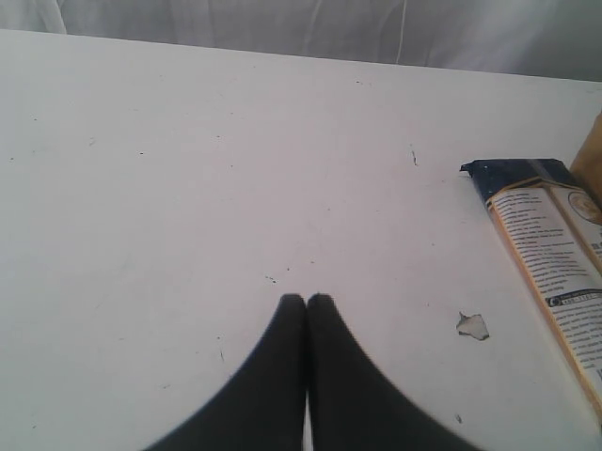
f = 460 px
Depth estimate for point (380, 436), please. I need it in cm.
6.1
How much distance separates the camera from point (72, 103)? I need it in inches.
20.5
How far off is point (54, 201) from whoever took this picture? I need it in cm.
38.4
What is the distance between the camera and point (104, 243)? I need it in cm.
34.8
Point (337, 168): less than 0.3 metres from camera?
no
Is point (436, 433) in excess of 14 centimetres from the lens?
no
